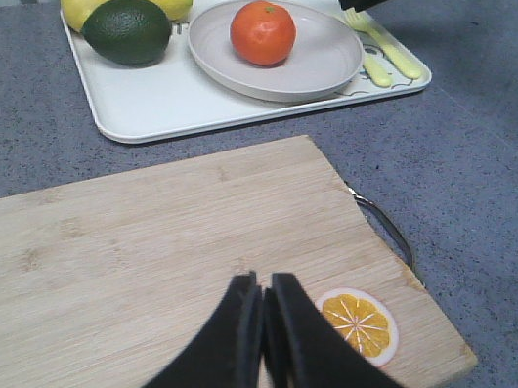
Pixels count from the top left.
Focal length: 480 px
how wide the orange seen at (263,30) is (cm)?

About 7.0 cm

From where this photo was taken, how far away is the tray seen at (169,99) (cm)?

About 48.1 cm

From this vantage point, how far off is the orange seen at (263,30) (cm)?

About 49.9 cm

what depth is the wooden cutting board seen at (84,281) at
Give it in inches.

About 12.5 in

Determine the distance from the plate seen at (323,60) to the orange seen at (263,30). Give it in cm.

About 10.1 cm

